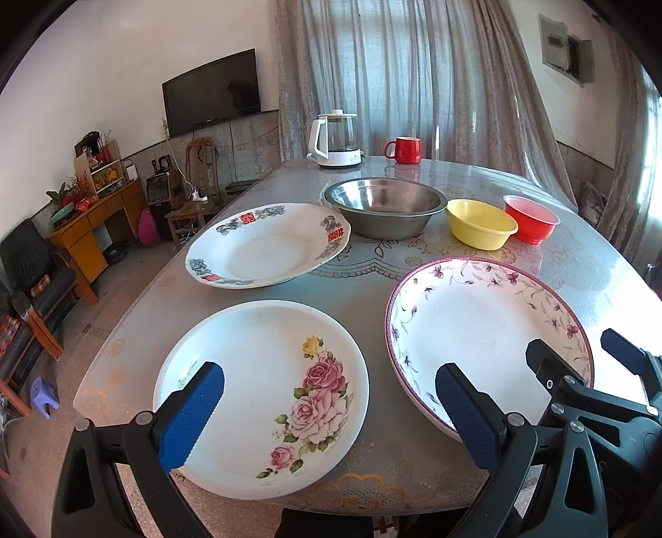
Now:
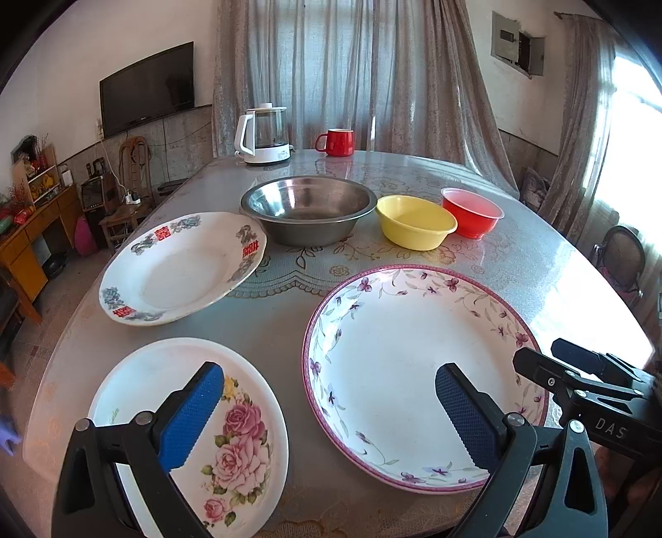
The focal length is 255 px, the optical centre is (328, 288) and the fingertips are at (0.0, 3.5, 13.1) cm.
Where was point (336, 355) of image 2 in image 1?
[412, 327]
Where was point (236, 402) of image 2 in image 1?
[318, 360]
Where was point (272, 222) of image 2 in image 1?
[356, 213]
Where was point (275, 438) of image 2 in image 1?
[357, 389]
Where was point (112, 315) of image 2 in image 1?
[201, 279]
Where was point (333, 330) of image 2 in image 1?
[410, 306]
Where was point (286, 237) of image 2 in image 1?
[366, 229]
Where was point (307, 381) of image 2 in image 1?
[389, 342]
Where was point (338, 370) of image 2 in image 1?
[414, 339]
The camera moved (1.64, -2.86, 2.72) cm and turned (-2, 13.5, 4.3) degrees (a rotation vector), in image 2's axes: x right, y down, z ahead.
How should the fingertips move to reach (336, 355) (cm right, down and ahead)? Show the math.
Match in image 1: (412, 327)
Lens distortion: small
Without the rotation = (412, 327) rotated by (2, -13.5, -4.3) degrees = (351, 312)
Disparity in y = 312 − 355 = -43 px
Pixels from centre = 312 − 288 = 24 px
Depth = (focal length × move down − pixels from centre × move ahead) ÷ disparity = (255 × (-2.86) − 24 × 2.72) ÷ (-43) = (-729.3 − 65.28) ÷ (-43) = -794.58 ÷ (-43) = 18.5 cm
Right of the camera = (x − centre x) × depth ÷ focal length = (336 − 328) × 18.5 ÷ 255 = 0.6 cm
Down from the camera = (y − centre y) × depth ÷ focal length = (355 − 288) × 18.5 ÷ 255 = 4.9 cm
Offset = (right, down, depth) − fingertips = (0.6, 4.9, 18.5) − (0.0, 3.5, 13.1) = (0.6, 1.4, 5.4) cm
Between the fingers? no
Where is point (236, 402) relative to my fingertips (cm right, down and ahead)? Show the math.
Match in image 1: (318, 360)
Lens distortion: too large to triangulate
Depth by eye ≈ 15.0 cm
Right of the camera ≈ -6.2 cm
Down from the camera ≈ 7.6 cm
Offset = (right, down, depth) − fingertips = (-6.2, 7.6, 15.0) − (0.0, 3.5, 13.1) = (-6.2, 4.1, 1.9) cm
Between the fingers? no
